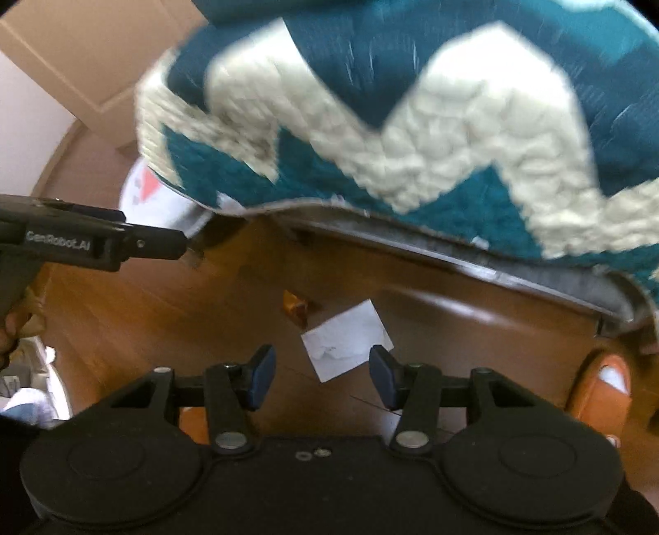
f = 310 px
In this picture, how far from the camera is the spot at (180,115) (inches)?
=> 8.7 in or so.
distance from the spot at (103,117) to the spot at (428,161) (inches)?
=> It's about 46.5 in.
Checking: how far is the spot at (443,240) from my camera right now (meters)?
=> Estimated at 0.363 m.
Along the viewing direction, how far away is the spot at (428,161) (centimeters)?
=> That's 16.7 cm.
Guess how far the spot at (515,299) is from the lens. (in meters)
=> I'd estimate 0.418 m.
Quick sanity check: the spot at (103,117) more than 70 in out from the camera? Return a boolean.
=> False
